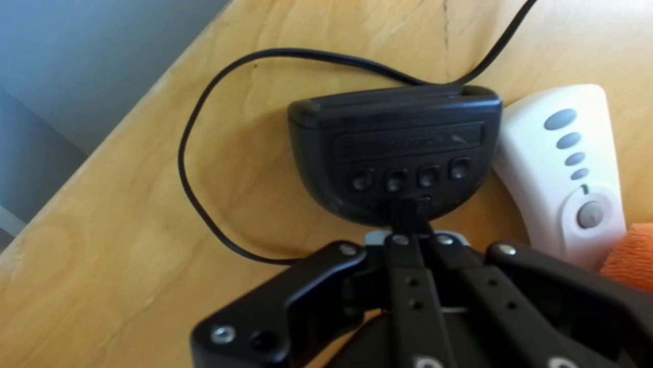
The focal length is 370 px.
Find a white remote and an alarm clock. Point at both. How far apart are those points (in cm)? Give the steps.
White remote: pixel (566, 169), depth ~ 18.4 cm
Alarm clock: pixel (403, 128), depth ~ 14.7 cm
Gap in the image plane ~ 8.8 cm
Depth gap = 18.4 - 14.7 = 3.7 cm
Straight-line distance = sqrt(gap in the image plane**2 + depth gap**2) = sqrt(8.8**2 + 3.7**2) = 9.5 cm
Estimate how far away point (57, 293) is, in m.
0.191
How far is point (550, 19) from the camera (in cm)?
20.4
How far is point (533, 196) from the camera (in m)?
0.188
